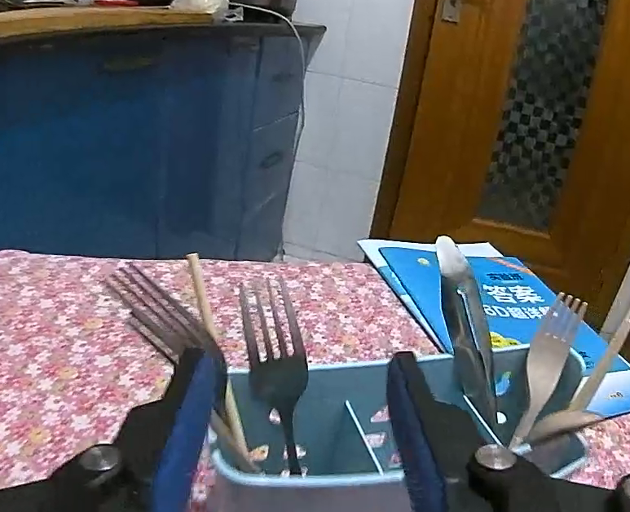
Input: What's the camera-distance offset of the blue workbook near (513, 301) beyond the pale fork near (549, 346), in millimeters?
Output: About 257 mm.
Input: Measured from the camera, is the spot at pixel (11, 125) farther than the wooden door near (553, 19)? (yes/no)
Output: No.
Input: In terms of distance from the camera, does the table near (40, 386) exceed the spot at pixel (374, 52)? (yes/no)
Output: No.
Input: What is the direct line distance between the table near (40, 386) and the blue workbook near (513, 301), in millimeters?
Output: About 447 mm.
